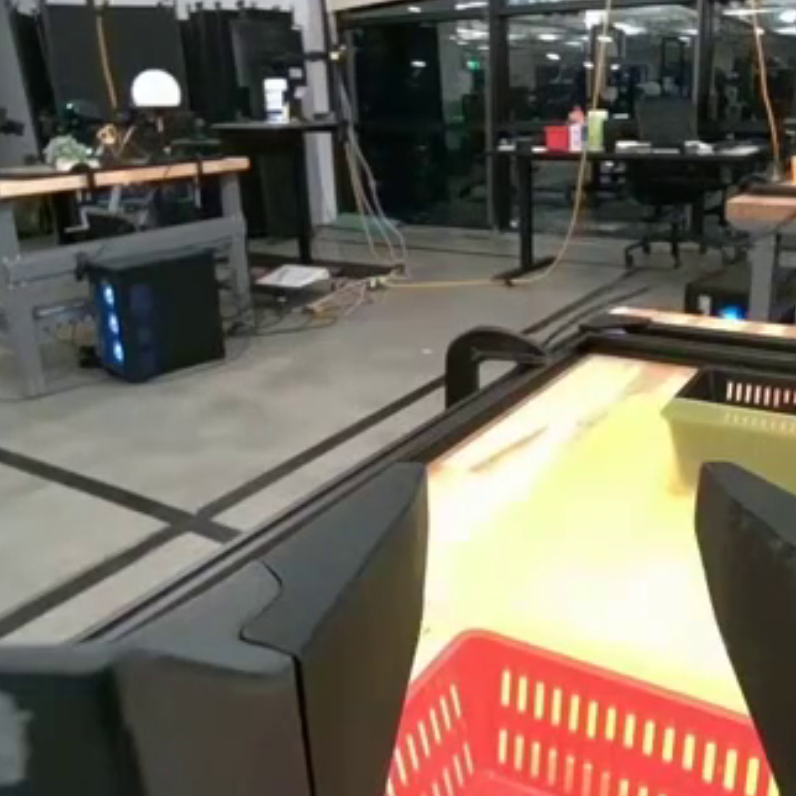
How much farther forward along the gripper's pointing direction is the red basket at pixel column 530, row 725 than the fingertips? 12.9 cm
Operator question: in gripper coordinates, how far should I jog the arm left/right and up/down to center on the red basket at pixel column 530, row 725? right: 0.2 cm, down: 16.6 cm
